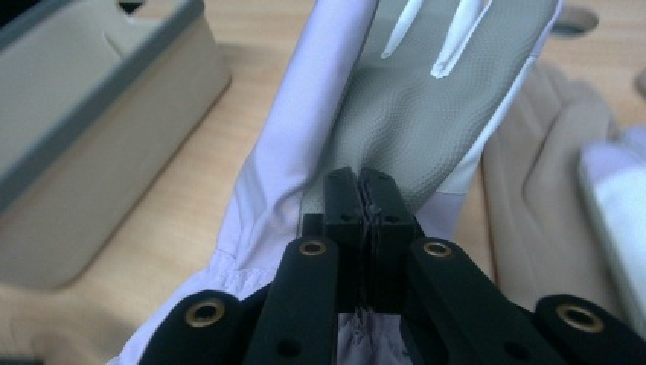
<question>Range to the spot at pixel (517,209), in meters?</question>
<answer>Approx. 0.191 m.</answer>
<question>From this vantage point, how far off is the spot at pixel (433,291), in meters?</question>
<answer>Approx. 0.059 m.</answer>
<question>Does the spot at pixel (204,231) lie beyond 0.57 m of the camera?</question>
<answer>No.</answer>
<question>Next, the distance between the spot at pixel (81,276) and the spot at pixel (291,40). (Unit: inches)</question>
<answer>Approx. 11.3 in.</answer>
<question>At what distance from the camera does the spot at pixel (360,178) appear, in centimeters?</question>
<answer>Approx. 10.4 cm.</answer>
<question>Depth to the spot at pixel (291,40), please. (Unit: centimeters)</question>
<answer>Approx. 35.6 cm.</answer>
